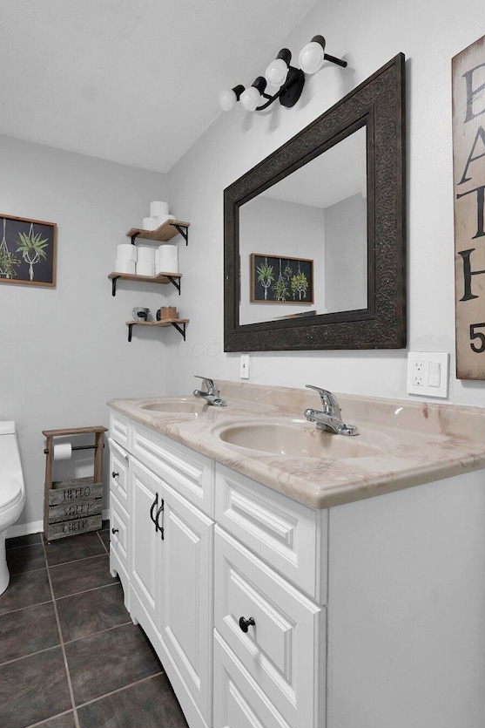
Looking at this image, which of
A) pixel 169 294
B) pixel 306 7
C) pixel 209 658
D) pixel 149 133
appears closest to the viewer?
pixel 209 658

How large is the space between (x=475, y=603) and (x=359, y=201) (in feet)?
3.70

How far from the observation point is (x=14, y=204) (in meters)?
2.39

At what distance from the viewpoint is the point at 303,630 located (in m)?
0.71

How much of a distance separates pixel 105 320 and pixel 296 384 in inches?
62.8

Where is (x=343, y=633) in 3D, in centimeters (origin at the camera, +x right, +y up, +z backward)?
(17, -45, -70)

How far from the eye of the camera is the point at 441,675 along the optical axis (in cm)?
87

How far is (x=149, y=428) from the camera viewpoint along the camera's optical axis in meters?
1.48

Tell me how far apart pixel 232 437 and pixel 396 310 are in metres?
0.62

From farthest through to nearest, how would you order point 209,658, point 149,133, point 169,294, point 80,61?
point 169,294, point 149,133, point 80,61, point 209,658

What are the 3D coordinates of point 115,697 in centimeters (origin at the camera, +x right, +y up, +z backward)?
(-41, -106, -134)

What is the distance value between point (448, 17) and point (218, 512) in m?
1.39

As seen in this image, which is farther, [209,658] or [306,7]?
[306,7]

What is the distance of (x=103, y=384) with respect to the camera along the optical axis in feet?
8.89

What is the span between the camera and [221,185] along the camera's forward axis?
214 centimetres

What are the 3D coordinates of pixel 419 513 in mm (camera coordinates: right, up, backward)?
(340, -287, -810)

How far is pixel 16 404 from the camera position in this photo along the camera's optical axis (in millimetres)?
2432

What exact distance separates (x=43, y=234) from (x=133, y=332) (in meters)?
0.83

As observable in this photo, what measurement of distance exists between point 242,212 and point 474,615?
171 centimetres

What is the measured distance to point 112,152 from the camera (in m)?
2.57

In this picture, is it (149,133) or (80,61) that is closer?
(80,61)

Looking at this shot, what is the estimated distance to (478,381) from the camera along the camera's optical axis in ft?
3.33
